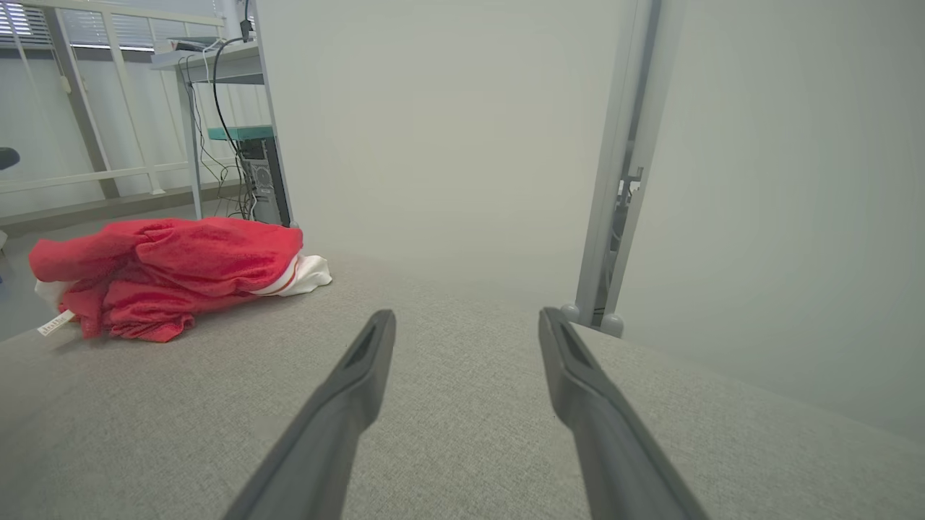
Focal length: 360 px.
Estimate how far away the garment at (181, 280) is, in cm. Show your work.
Real size ≈ 10.3 cm
Opposite edges: (168, 219), (192, 325)
Size in the image = sqrt((192 - 168)^2 + (325 - 219)^2) = 109 px
Depth = focal length * real size / size in the image = 360 * 10.3 / 109 = 34.0 cm
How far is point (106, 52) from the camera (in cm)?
184.8
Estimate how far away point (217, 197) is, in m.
2.383
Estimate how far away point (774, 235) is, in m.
0.479
